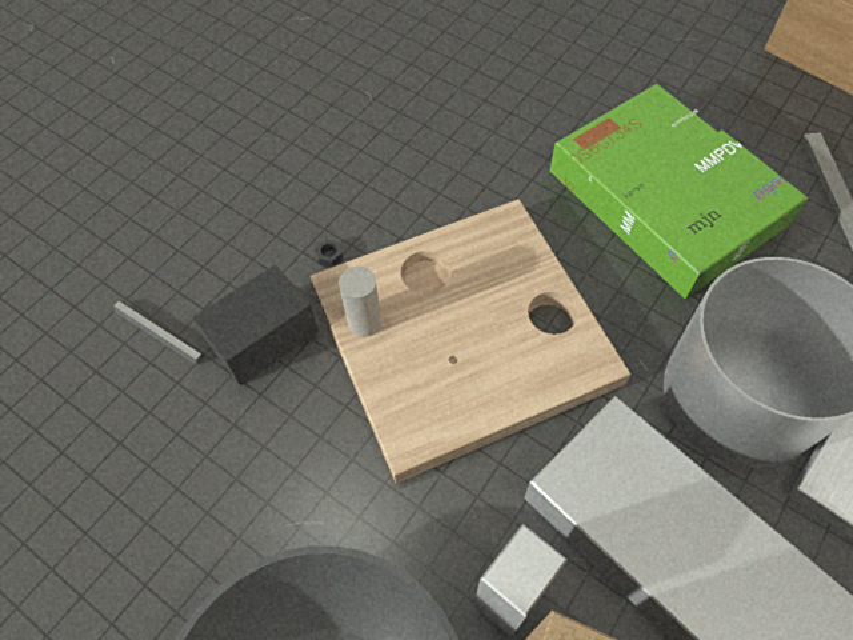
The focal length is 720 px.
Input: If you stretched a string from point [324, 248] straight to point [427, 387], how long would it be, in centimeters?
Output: About 10.4 cm.
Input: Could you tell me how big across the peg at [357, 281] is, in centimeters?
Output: About 1.7 cm.
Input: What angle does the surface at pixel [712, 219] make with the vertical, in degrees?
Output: About 90°.
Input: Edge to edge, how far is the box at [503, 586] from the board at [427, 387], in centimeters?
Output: About 5.1 cm.
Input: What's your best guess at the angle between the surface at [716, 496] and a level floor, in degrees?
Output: About 0°.
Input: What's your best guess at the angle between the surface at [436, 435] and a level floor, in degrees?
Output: About 0°.
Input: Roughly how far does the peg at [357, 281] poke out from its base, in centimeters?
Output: About 3.7 cm.
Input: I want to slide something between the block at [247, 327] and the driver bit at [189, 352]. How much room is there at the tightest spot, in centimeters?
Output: About 0.5 cm.
